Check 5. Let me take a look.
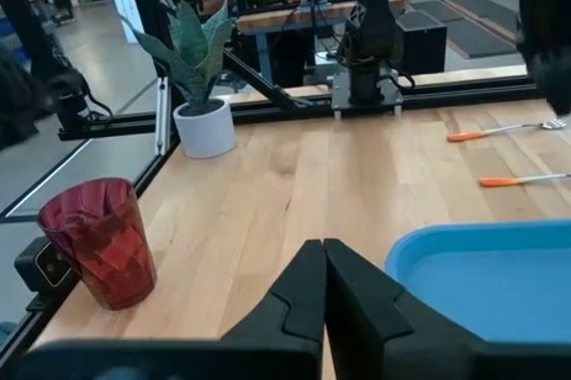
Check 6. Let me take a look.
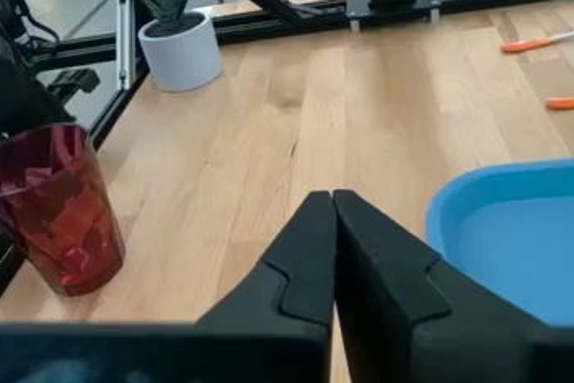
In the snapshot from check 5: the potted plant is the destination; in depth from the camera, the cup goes farther
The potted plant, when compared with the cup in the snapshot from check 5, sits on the right.
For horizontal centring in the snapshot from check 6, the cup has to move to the right.
